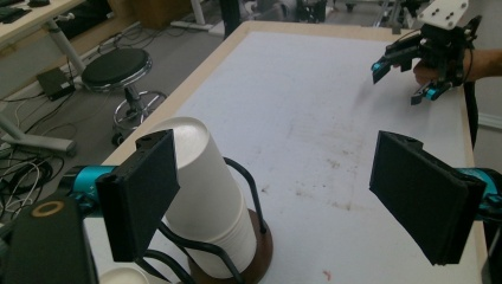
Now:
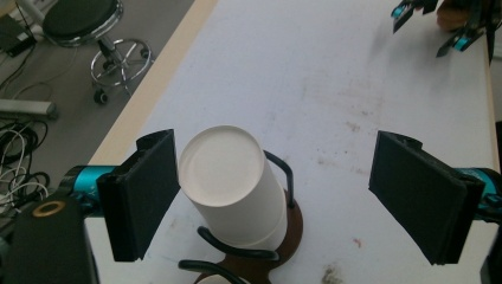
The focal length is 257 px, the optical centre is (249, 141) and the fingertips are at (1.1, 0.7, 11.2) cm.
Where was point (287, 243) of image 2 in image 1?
[253, 268]
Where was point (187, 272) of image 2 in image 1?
out of view
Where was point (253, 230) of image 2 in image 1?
[209, 225]
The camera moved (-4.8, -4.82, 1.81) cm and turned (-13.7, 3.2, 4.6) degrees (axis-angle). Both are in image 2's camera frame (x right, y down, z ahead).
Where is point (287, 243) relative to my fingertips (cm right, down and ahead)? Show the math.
In image 1: (253, 268)
Lens distortion: small
Without the rotation = (253, 268) rotated by (13.7, -3.2, -4.6) degrees = (246, 198)
Parallax in y = 198 − 243 = -45 px
Pixels from centre = 198 − 141 = 57 px
Depth = (focal length × move down − pixels from centre × move ahead) / parallax = (257 × (-4.82) − 57 × 1.81) / (-45) = (-1238.74 − 103.17) / (-45) = -1341.91 / (-45) = 29.8 cm
Right of the camera = (x − centre x) × depth / focal length = (287 − 249) × 29.8 / 257 = 4.4 cm
Down from the camera = (y − centre y) × depth / focal length = (243 − 141) × 29.8 / 257 = 11.8 cm
From the fingertips = (right, down, depth) − fingertips = (4.4, 11.8, 29.8) − (1.1, 0.7, 11.2) = (3.3, 11.1, 18.6) cm
Between the fingers? no
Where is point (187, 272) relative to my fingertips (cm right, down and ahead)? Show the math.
In image 1: out of view, so can't triangulate
Depth ≈ 30.8 cm
Right of the camera ≈ -7.5 cm
Down from the camera ≈ 15.9 cm
From the fingertips = (right, down, depth) − fingertips = (-7.5, 15.9, 30.8) − (1.1, 0.7, 11.2) = (-8.6, 15.2, 19.6) cm
Between the fingers? no
